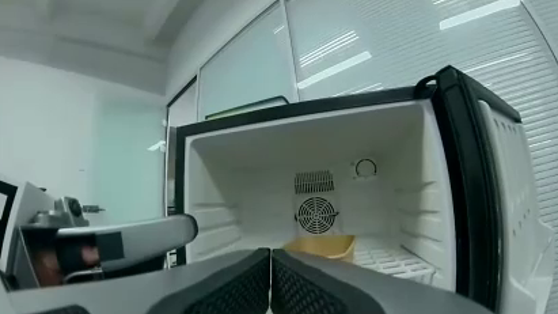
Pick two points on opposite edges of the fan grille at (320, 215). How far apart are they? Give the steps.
Real size ≈ 8.7 cm
Endpoints: (296, 215), (336, 215)
Apparent size = 336 - 296 = 40 px
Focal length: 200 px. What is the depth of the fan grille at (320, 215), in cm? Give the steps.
Depth = focal length × real size / apparent size = 200 × 8.7 / 40 = 43.5 cm
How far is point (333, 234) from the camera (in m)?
0.419
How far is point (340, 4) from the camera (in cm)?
92.9
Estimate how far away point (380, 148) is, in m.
0.392
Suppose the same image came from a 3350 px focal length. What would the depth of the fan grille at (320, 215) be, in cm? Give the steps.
Depth = focal length × real size / apparent size = 3350 × 8.7 / 40 = 728.6 cm
